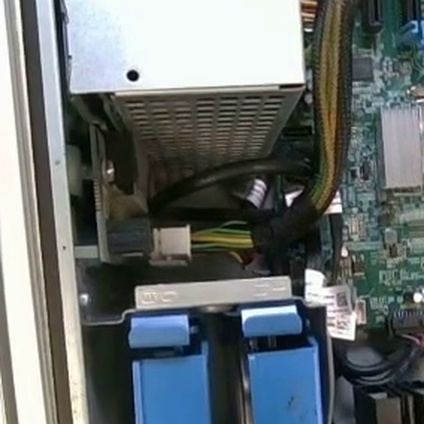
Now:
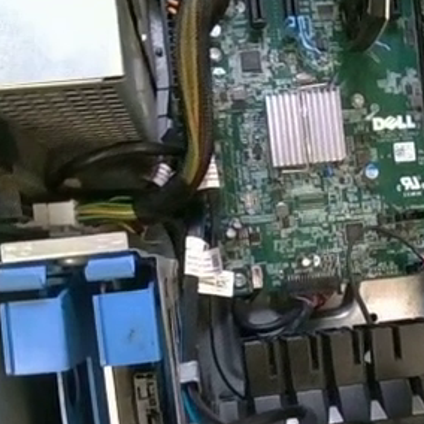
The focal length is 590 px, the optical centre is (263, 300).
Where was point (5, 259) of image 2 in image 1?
[140, 305]
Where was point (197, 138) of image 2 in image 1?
[333, 156]
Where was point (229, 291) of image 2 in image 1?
[350, 334]
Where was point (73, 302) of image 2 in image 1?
[212, 358]
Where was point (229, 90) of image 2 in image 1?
hidden
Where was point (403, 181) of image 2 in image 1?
out of view
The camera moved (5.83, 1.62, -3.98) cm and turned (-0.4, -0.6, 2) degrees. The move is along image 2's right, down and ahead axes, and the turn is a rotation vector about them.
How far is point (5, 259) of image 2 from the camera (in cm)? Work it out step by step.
Match in image 1: (140, 305)
Lens distortion: small
Without the rotation = (140, 305) rotated by (0.4, 0.6, -2) degrees = (147, 305)
Disparity in x = 147 - 5 = 142 px
Pixels from centre = 147 - 263 = -116 px
Depth = (focal length × move right - pixels from centre × move ahead) / disparity = (590 × 5.83 - (-116) × (-3.98)) / 142 = (3439.7 - 461.68) / 142 = 2978.02 / 142 = 21.0 cm
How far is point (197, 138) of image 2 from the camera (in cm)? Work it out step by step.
Match in image 1: (333, 156)
Lens distortion: small
Without the rotation = (333, 156) rotated by (0.4, 0.6, -2) degrees = (334, 149)
Disparity in x = 334 - 197 = 137 px
Pixels from centre = 334 - 263 = 71 px
Depth = (focal length × move right - pixels from centre × move ahead) / disparity = (590 × 5.83 - 71 × (-3.98)) / 137 = (3439.7 - (-282.58)) / 137 = 3722.28 / 137 = 27.2 cm
